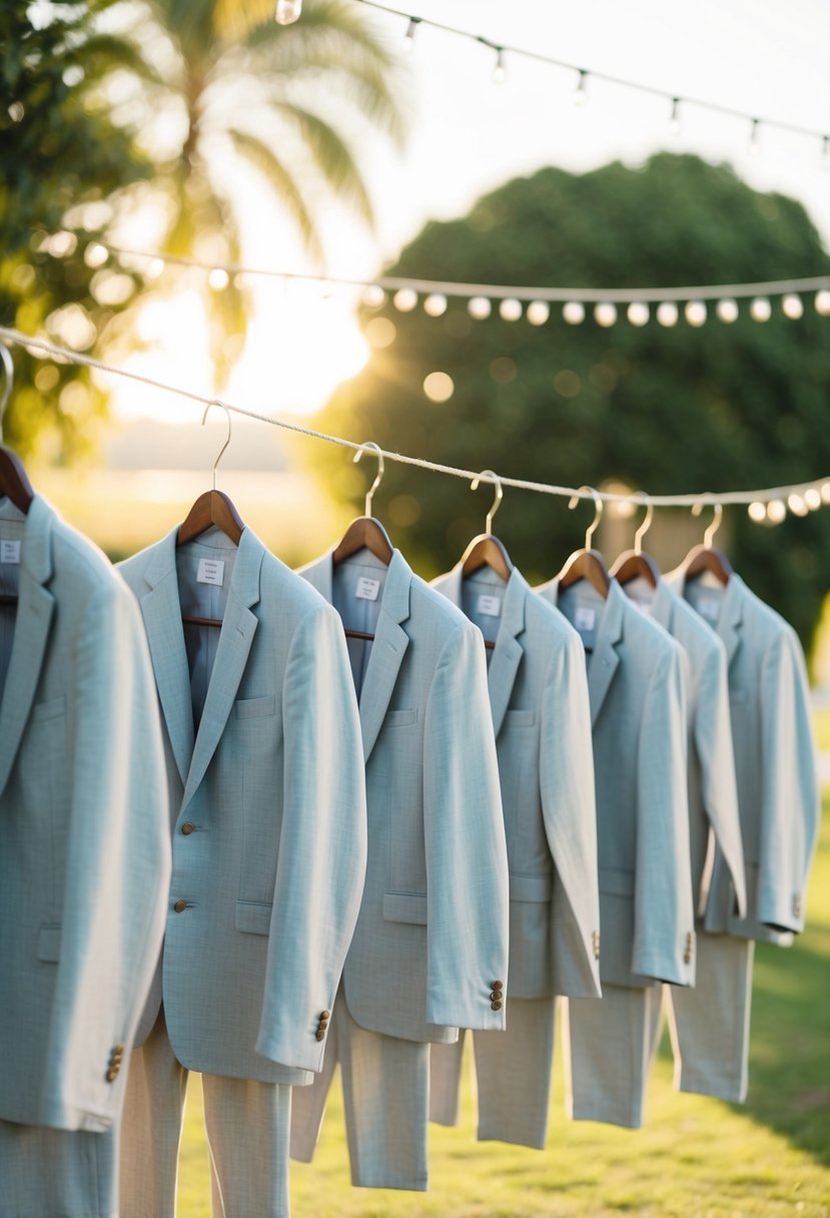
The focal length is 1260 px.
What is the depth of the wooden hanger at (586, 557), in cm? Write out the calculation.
Edges: (583, 487), (569, 588)
True size ≈ 27.2 cm
Size in pixels = √((583 − 569)² + (588 − 487)²) = 102 px
Depth = focal length × true size / size in pixels = 1260 × 27.2 / 102 = 336.0 cm
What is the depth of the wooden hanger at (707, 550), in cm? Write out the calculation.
Edges: (720, 504), (713, 578)
True size ≈ 23.2 cm
Size in pixels = √((720 − 713)² + (578 − 504)²) = 74 px
Depth = focal length × true size / size in pixels = 1260 × 23.2 / 74 = 395.0 cm
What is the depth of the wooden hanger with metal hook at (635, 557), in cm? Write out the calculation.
Edges: (648, 503), (653, 589)
True size ≈ 25.1 cm
Size in pixels = √((653 − 648)² + (589 − 503)²) = 86 px
Depth = focal length × true size / size in pixels = 1260 × 25.1 / 86 = 367.7 cm
